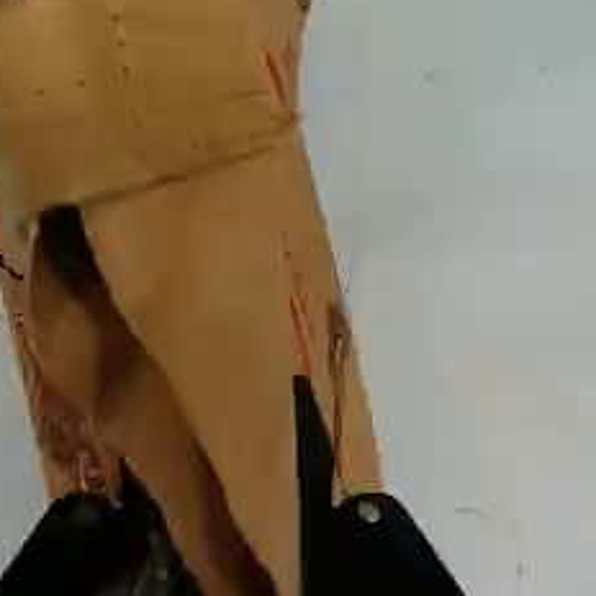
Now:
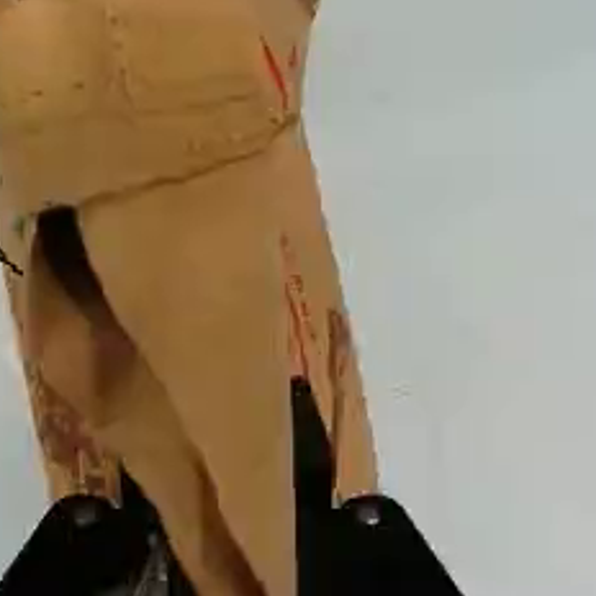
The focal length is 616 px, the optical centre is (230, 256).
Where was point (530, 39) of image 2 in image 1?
out of view
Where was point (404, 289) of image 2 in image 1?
[470, 368]
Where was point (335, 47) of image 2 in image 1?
[361, 4]
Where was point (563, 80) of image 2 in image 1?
out of view
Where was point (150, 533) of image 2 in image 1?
on the gripper
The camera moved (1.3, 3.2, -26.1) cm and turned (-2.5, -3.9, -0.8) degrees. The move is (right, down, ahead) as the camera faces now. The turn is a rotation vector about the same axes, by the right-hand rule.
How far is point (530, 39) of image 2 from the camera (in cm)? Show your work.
In image 1: out of view, so can't triangulate
Depth by eye ≈ 73.7 cm
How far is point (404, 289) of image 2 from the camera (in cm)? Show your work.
In image 1: (470, 368)
Lens distortion: small
Corrected for the turn = (470, 368) rotated by (2.5, 3.9, 0.8) degrees = (516, 347)
Parallax in x = 516 - 404 = 112 px
Pixels from centre = 516 - 230 = 286 px
Depth = (focal length * move right - pixels from centre * move ahead) / parallax = (616 * 1.3 - 286 * (-26.1)) / 112 = (800.8 - (-7464.6)) / 112 = 8265.4 / 112 = 73.8 cm
